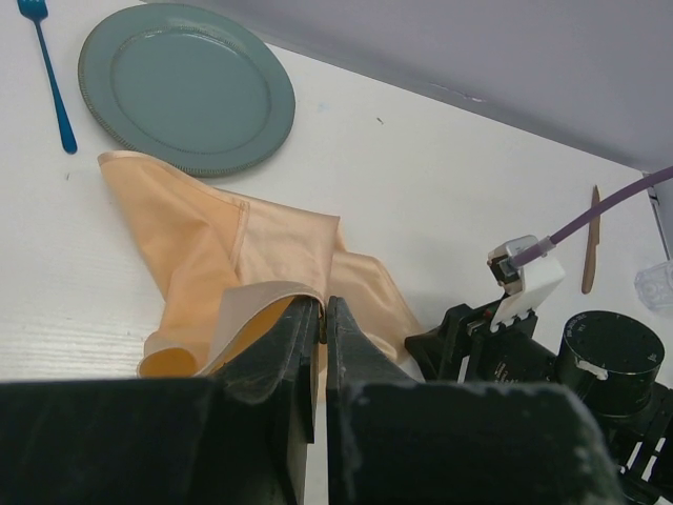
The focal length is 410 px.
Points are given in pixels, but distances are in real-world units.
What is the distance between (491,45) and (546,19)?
70 mm

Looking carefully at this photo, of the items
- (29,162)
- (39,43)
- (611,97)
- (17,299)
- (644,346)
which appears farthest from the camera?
(611,97)

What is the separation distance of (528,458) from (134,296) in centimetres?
39.4

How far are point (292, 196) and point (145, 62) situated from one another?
0.695 ft

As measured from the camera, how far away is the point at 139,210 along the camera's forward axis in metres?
0.376

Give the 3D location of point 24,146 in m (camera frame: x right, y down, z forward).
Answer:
(-0.291, -0.101, 0.374)

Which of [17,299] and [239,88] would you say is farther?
[239,88]

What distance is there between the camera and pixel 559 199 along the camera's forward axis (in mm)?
652

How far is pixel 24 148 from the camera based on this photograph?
37.3 cm

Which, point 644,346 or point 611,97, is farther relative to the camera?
point 611,97

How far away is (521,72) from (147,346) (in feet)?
1.989

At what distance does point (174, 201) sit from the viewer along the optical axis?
38.2 cm

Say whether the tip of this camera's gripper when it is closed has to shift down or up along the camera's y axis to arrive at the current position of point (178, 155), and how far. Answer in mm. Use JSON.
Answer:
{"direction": "up", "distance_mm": 119}

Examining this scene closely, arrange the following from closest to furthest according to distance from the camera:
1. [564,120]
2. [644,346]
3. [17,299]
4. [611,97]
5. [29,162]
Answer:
[644,346], [17,299], [29,162], [611,97], [564,120]

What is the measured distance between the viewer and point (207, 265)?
38.0cm

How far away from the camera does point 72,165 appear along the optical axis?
384 millimetres

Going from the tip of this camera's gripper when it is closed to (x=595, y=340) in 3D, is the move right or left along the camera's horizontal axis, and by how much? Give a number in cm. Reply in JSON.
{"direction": "right", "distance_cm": 17.0}

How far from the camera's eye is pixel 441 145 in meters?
0.586

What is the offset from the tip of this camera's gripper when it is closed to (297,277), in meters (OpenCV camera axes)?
(-0.041, 0.005, 0.281)

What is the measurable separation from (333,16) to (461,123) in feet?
0.779

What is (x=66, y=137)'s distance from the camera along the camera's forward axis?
388mm

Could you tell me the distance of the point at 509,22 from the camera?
1.714 ft

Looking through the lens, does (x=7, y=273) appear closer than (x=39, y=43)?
Yes

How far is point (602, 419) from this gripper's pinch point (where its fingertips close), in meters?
0.231

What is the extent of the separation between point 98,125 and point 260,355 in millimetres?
418

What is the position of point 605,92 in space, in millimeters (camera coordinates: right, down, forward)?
(406, -253, 626)

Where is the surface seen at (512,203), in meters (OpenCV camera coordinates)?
(0.253, -0.078, 0.604)
